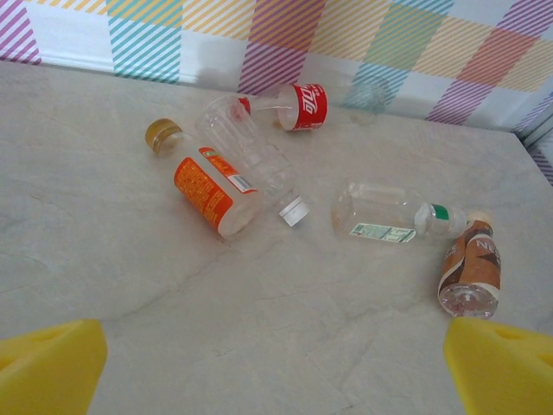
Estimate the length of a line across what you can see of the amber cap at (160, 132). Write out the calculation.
Actual size: about 3.8 cm
Edge pixels: (147, 144), (173, 122)
Size in the image = sqrt((173 - 147)^2 + (144 - 122)^2) = 34 px
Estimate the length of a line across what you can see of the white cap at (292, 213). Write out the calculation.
Actual size: about 2.8 cm
Edge pixels: (285, 220), (304, 204)
Size in the image = sqrt((304 - 285)^2 + (220 - 204)^2) = 25 px
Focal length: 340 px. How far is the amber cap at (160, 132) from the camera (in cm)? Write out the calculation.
Depth = focal length * actual size / size in the image = 340 * 3.8 / 34 = 38.0 cm
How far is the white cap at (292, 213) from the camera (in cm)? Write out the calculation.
Depth = focal length * actual size / size in the image = 340 * 2.8 / 25 = 38.1 cm
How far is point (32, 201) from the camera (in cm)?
33.4
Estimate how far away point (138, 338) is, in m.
0.290
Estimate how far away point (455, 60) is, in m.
0.527
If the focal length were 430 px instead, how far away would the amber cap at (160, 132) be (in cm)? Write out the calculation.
Depth = focal length * actual size / size in the image = 430 * 3.8 / 34 = 48.1 cm
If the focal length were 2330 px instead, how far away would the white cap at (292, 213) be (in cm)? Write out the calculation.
Depth = focal length * actual size / size in the image = 2330 * 2.8 / 25 = 261.0 cm
